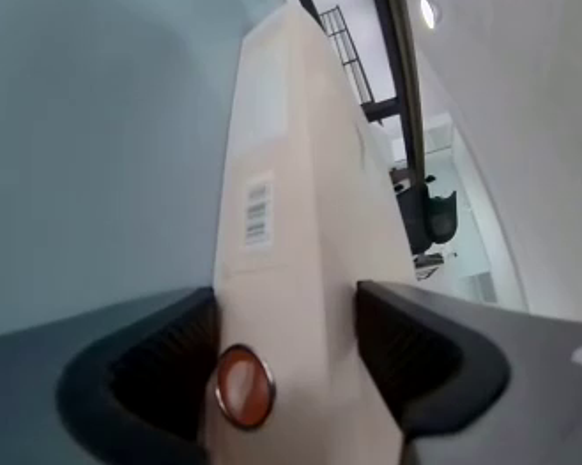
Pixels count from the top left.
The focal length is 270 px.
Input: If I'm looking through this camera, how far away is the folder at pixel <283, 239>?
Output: I'd estimate 4.0 inches.
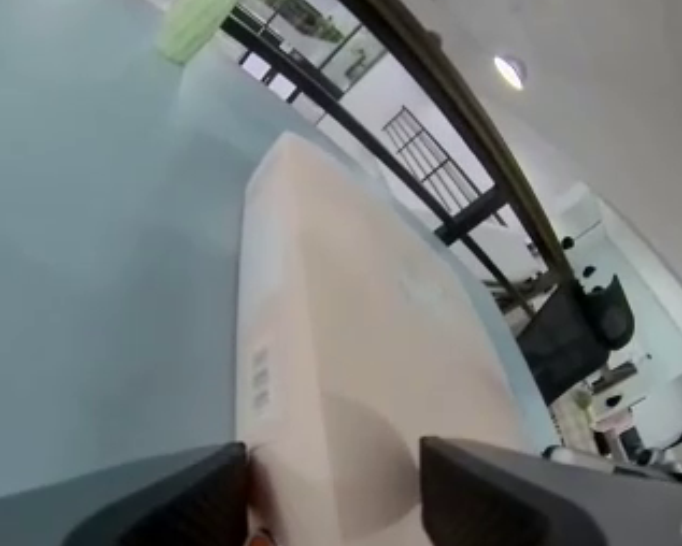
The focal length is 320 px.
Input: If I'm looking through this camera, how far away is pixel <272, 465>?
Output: I'd estimate 3.6 inches.
